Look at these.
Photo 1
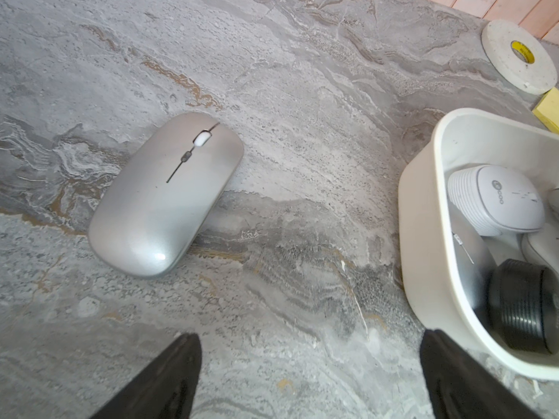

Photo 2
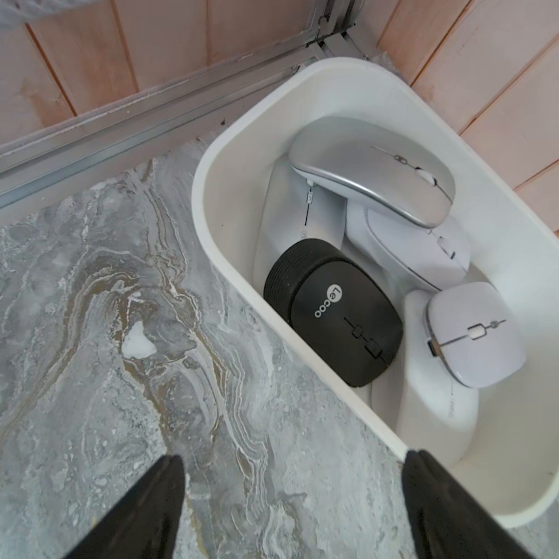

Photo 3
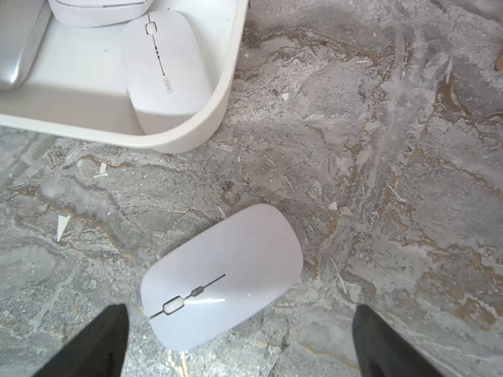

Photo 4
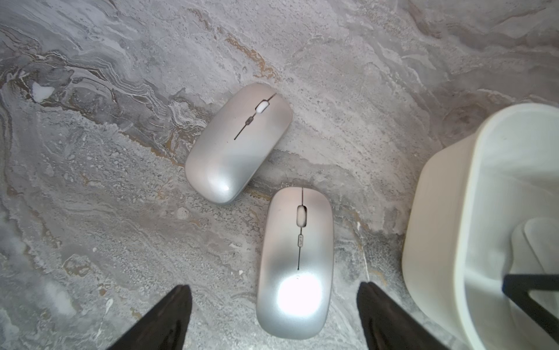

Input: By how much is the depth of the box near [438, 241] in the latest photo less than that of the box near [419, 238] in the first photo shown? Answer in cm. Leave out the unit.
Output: 5.2
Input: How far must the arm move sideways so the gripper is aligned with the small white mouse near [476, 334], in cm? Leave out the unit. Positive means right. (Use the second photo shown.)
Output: +10.6
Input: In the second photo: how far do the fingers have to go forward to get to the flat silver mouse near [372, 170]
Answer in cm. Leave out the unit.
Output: 14.4
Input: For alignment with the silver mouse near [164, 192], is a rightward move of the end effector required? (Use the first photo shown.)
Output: No.
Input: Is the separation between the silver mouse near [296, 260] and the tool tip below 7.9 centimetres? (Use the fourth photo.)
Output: Yes.
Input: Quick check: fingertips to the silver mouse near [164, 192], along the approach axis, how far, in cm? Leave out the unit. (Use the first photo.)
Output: 7.4
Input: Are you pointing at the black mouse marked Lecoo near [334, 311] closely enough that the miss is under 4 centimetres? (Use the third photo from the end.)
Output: Yes.
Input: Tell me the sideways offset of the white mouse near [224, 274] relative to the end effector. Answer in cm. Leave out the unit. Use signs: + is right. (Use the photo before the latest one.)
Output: -1.1
